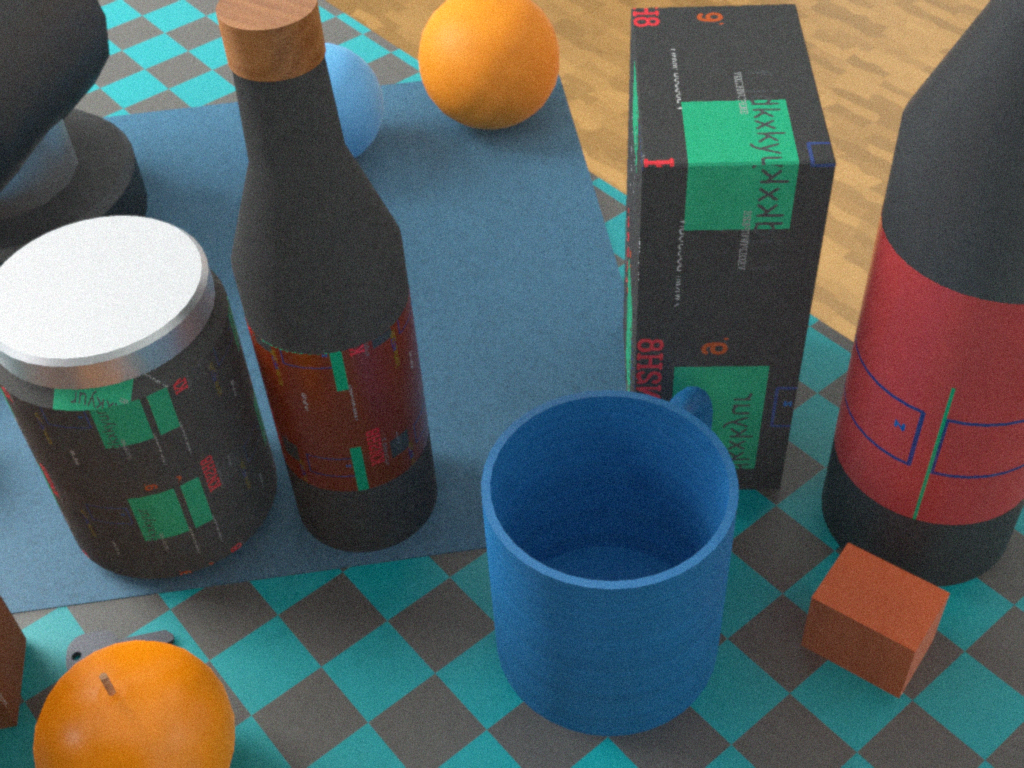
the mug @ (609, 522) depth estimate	19.3 inches
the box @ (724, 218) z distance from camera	16.5 inches
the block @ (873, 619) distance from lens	17.3 inches
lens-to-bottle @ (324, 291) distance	16.1 inches
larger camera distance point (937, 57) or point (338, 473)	point (937, 57)
